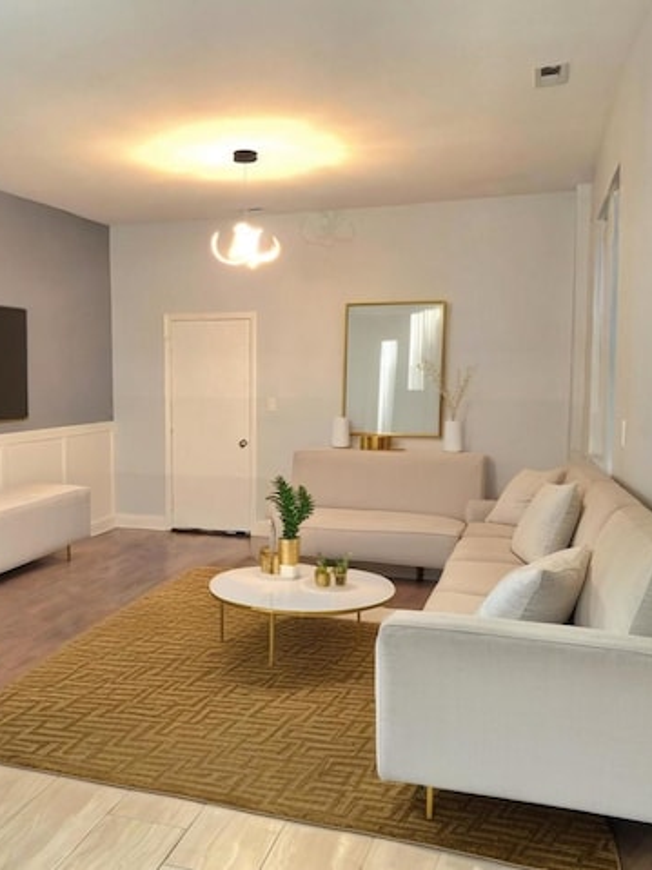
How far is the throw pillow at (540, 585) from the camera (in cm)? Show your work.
Edges: (477, 613), (589, 551)
True size ~ 40.5 cm
Apparent size = sqrt((589 - 477)**2 + (613 - 551)**2) = 128 px
Focal length ~ 760 px
Depth = focal length * true size / apparent size = 760 * 40.5 / 128 = 240.5 cm
